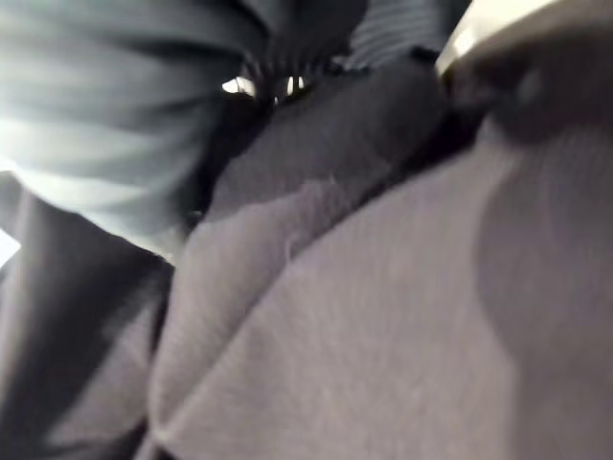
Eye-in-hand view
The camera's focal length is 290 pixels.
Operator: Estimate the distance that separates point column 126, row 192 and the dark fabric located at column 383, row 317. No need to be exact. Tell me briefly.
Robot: Estimated: 7 cm.
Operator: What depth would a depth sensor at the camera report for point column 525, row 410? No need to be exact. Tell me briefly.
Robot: 5 cm from the camera.
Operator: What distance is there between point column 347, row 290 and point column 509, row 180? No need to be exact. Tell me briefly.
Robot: Approximately 4 cm.
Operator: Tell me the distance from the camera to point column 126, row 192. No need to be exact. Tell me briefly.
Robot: Estimated at 7 cm.
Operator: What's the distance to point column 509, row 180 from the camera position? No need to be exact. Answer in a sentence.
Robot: Point column 509, row 180 sits about 6 cm away.
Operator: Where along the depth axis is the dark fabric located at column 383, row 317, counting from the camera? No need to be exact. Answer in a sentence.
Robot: I'd estimate 6 cm.
